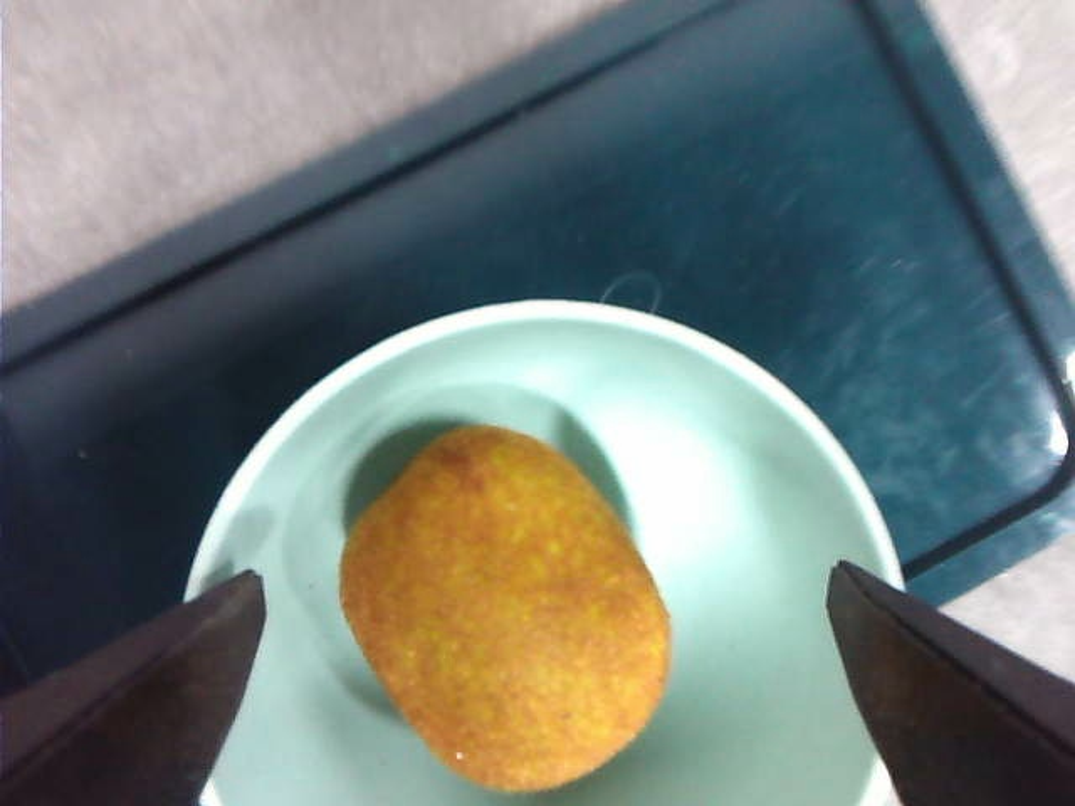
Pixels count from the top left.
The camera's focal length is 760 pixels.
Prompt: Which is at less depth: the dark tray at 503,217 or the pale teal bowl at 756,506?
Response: The pale teal bowl, I think.

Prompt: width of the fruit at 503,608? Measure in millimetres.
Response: Just about 57 millimeters.

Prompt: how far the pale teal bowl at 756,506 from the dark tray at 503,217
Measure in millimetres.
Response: approx 93 millimeters

